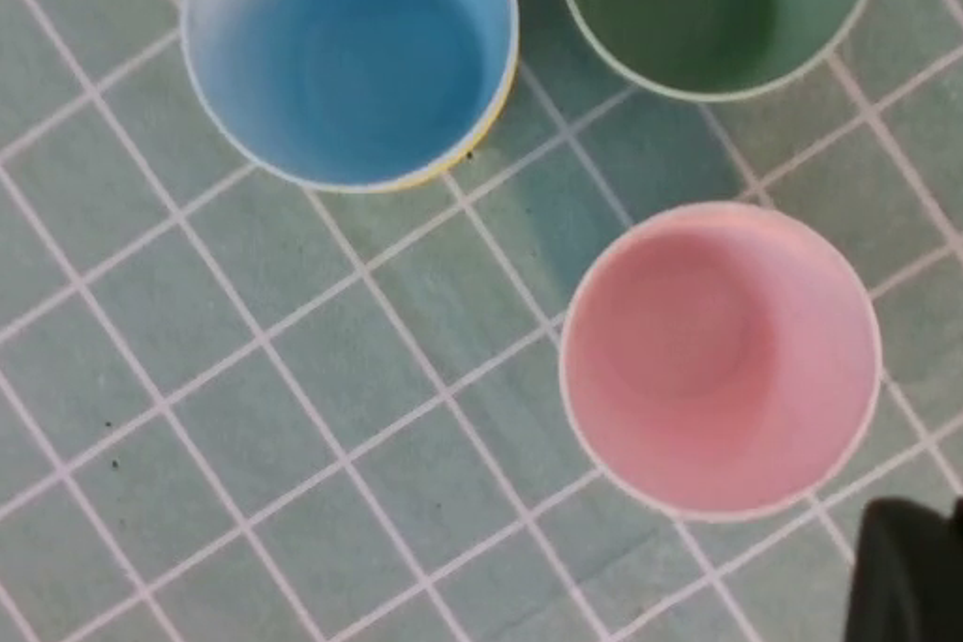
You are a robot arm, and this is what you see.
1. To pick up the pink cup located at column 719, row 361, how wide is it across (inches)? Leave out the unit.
3.3
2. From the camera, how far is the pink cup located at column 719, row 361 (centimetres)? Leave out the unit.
34.4
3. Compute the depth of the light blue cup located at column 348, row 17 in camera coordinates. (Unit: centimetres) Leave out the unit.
33.5
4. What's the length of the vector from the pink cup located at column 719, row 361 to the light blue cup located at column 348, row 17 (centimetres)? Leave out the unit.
15.2
